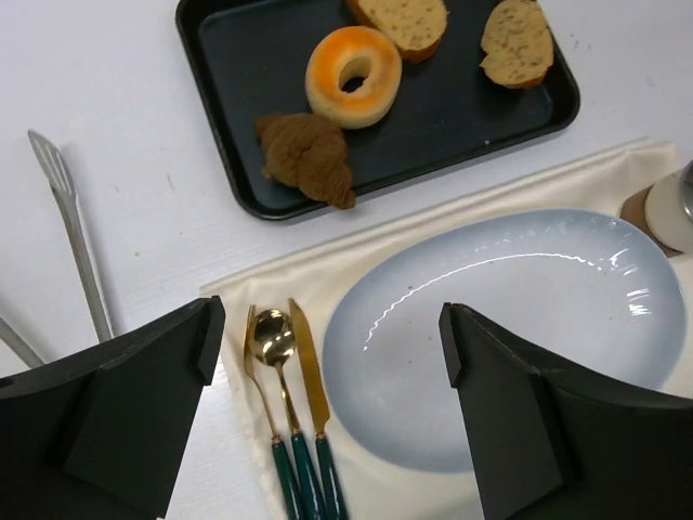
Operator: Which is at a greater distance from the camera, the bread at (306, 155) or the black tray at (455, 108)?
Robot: black tray
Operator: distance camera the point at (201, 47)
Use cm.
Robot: 40
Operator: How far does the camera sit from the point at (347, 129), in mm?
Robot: 400
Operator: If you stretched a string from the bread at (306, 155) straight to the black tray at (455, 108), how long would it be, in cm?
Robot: 17
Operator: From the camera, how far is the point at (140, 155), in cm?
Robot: 38
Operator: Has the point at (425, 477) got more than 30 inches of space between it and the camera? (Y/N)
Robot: N.
